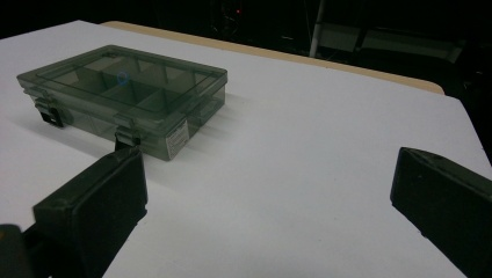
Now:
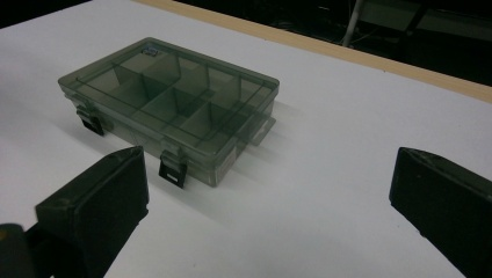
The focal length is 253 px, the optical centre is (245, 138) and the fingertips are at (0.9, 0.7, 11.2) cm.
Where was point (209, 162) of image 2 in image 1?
[159, 130]
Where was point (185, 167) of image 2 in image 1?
[138, 140]
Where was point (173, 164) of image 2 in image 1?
[126, 139]
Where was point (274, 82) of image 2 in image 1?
[222, 72]
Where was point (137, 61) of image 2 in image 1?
[98, 63]
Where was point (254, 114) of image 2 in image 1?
[204, 96]
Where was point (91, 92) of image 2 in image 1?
[50, 84]
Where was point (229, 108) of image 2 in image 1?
[181, 93]
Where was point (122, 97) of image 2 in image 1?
[81, 87]
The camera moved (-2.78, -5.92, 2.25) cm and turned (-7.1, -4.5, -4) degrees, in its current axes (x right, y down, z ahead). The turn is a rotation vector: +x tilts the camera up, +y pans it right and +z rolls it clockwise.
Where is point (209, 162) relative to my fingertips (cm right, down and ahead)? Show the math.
In image 1: (159, 130)
Lens distortion: small
With the camera's turn undone = (159, 130) rotated by (7.1, 4.5, 4) degrees = (182, 94)
Parallax in y = 94 − 162 = -68 px
Pixels from centre = 94 − 138 = -44 px
Depth = (focal length × move down − pixels from centre × move ahead) ÷ parallax = (253 × (-5.92) − (-44) × 2.25) ÷ (-68) = (-1497.76 − (-99)) ÷ (-68) = -1398.76 ÷ (-68) = 20.6 cm
Right of the camera = (x − centre x) × depth ÷ focal length = (209 − 245) × 20.6 ÷ 253 = -2.9 cm
Down from the camera = (y − centre y) × depth ÷ focal length = (162 − 138) × 20.6 ÷ 253 = 2.0 cm
Offset = (right, down, depth) − fingertips = (-2.9, 2.0, 20.6) − (0.9, 0.7, 11.2) = (-3.8, 1.3, 9.4) cm
Between the fingers? no
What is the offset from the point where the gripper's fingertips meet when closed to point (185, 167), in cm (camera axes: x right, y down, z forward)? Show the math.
In image 1: (138, 140)
Lens distortion: small
With the camera's turn undone = (138, 140) rotated by (7.1, 4.5, 4) degrees = (161, 102)
Parallax in y = 102 − 167 = -65 px
Pixels from centre = 102 − 138 = -36 px
Depth = (focal length × move down − pixels from centre × move ahead) ÷ parallax = (253 × (-5.92) − (-36) × 2.25) ÷ (-65) = (-1497.76 − (-81)) ÷ (-65) = -1416.76 ÷ (-65) = 21.8 cm
Right of the camera = (x − centre x) × depth ÷ focal length = (185 − 245) × 21.8 ÷ 253 = -5.2 cm
Down from the camera = (y − centre y) × depth ÷ focal length = (167 − 138) × 21.8 ÷ 253 = 2.5 cm
Offset = (right, down, depth) − fingertips = (-5.2, 2.5, 21.8) − (0.9, 0.7, 11.2) = (-6.1, 1.8, 10.6) cm
Between the fingers? no
